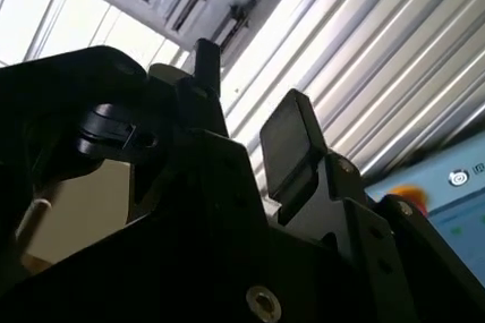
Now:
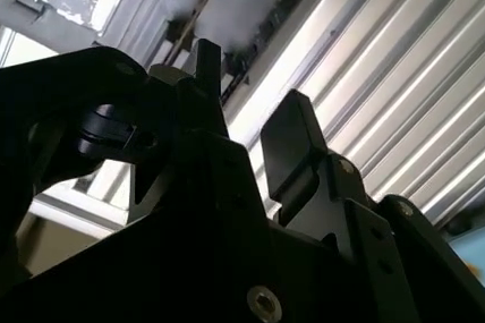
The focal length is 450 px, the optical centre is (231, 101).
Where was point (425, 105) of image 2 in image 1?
[386, 56]
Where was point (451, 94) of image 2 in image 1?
[406, 47]
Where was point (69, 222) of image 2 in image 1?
hidden
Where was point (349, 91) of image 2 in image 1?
[326, 41]
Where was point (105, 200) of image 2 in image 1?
hidden
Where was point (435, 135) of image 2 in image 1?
[395, 82]
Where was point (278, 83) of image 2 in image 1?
[271, 33]
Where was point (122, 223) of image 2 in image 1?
hidden
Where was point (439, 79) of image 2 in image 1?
[396, 35]
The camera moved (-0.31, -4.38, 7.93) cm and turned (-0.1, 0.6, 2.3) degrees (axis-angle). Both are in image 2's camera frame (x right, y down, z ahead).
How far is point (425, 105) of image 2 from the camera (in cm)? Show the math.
In image 1: (386, 56)
Lens distortion: small
With the camera's turn undone = (386, 56) rotated by (0.1, -0.6, -2.3) degrees = (379, 49)
Parallax in y = 49 - 105 = -56 px
Pixels from centre = 49 - 101 = -52 px
Depth = (focal length * move down - pixels from centre * move ahead) / parallax = (450 * (-4.38) - (-52) * 7.93) / (-56) = (-1971 - (-412.36)) / (-56) = -1558.64 / (-56) = 27.8 cm
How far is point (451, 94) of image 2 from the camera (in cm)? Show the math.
In image 1: (406, 47)
Lens distortion: small
With the camera's turn undone = (406, 47) rotated by (0.1, -0.6, -2.3) degrees = (398, 40)
Parallax in y = 40 - 94 = -54 px
Pixels from centre = 40 - 101 = -61 px
Depth = (focal length * move down - pixels from centre * move ahead) / parallax = (450 * (-4.38) - (-61) * 7.93) / (-54) = (-1971 - (-483.73)) / (-54) = -1487.27 / (-54) = 27.5 cm
